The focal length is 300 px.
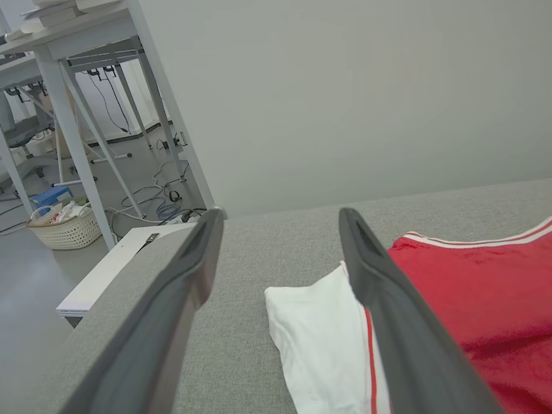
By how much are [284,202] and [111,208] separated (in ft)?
3.958

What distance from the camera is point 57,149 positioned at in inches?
81.41

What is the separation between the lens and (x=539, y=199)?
0.350 meters

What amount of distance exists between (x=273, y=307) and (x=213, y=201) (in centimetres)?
53.8

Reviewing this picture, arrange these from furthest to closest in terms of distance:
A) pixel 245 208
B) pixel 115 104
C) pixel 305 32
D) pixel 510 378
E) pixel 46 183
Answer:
pixel 115 104 → pixel 46 183 → pixel 245 208 → pixel 305 32 → pixel 510 378

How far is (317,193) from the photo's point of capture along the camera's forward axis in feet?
2.288

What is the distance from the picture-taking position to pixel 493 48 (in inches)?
18.54

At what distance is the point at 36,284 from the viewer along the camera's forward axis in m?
1.122

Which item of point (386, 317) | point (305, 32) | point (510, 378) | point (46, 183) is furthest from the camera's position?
point (46, 183)

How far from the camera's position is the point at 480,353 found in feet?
0.655

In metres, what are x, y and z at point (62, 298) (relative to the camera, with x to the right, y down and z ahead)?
(-0.767, 0.328, 1.013)

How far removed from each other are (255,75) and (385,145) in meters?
0.300

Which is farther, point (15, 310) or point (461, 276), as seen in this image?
point (15, 310)

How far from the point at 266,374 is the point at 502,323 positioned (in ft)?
0.580

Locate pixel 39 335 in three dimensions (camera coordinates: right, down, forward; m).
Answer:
(-0.740, 0.404, 0.874)

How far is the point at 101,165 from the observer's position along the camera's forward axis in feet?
7.763

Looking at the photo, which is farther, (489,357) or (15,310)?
(15,310)

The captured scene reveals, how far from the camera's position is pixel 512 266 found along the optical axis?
10.34 inches

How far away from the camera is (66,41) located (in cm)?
75.3

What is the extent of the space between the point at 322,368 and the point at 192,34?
0.590 metres

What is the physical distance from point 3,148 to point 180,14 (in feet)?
4.510

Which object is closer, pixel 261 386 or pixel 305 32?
pixel 261 386

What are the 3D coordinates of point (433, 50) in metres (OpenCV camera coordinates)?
(0.268, -0.268, 0.490)
